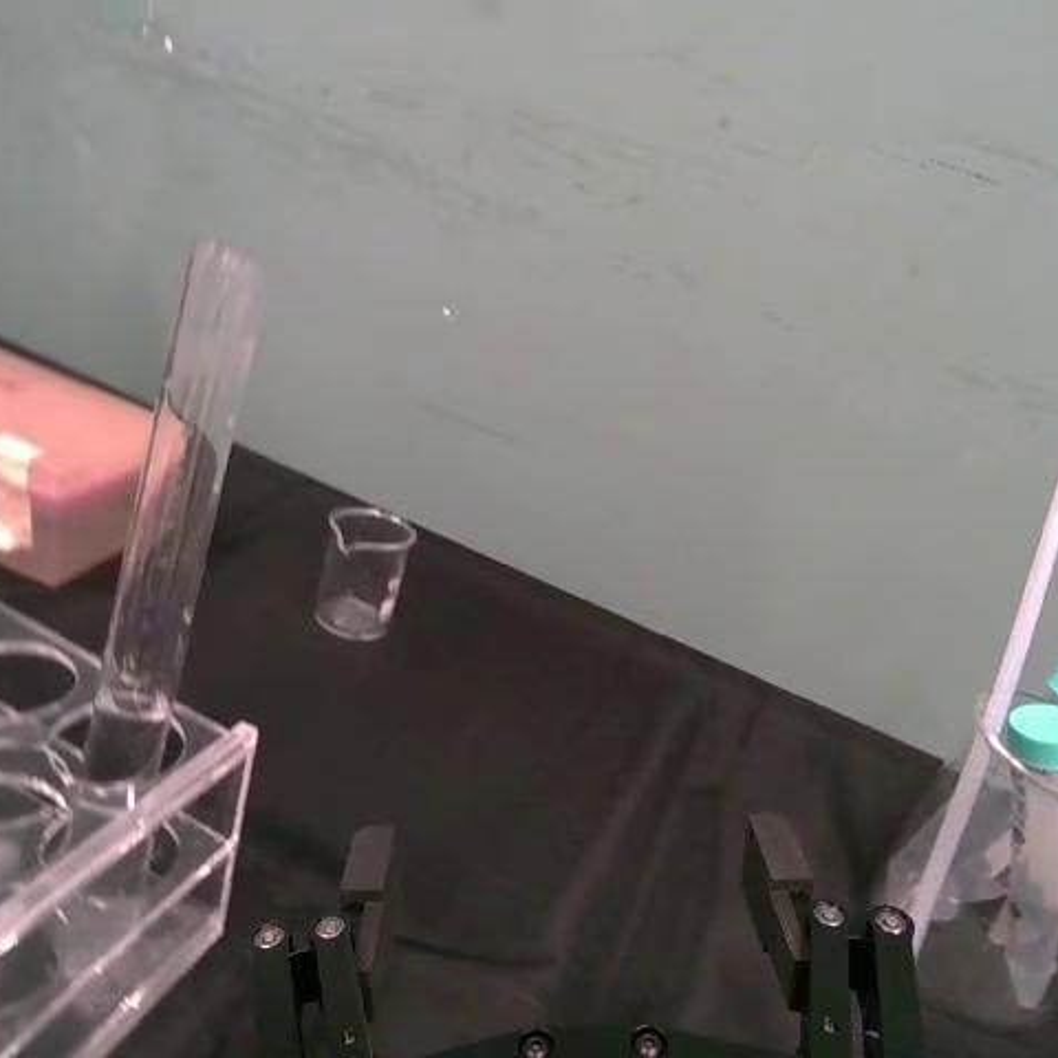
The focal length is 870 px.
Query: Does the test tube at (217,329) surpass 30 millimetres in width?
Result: No.
